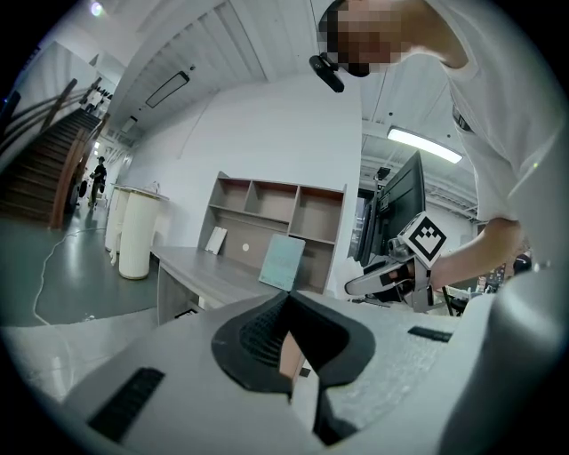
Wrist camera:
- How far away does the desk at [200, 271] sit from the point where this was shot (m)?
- 0.532 meters.
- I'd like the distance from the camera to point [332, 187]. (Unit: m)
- 0.822 meters.
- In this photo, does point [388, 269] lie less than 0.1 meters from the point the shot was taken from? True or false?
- False.
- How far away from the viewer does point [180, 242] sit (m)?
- 1.081 meters.
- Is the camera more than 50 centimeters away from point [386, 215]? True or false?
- True.
